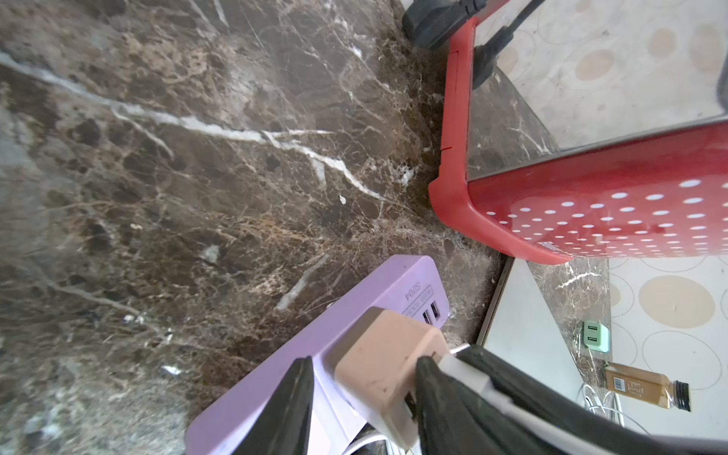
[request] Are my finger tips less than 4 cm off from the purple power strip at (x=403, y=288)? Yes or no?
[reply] No
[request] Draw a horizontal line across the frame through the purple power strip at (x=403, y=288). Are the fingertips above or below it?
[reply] Below
